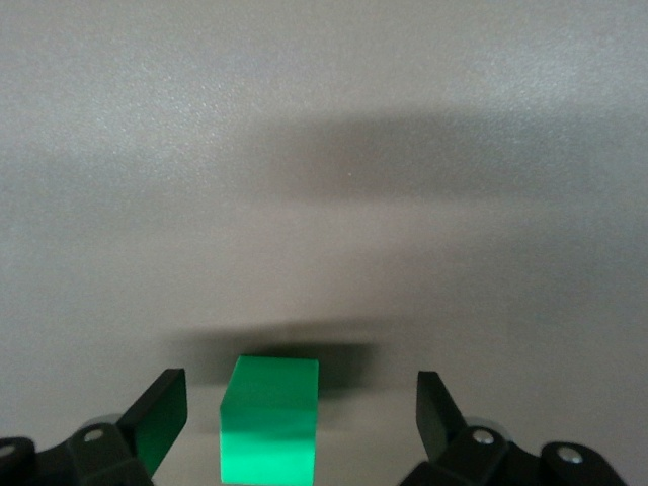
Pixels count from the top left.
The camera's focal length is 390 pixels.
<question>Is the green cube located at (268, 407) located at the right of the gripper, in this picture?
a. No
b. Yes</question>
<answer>a.</answer>
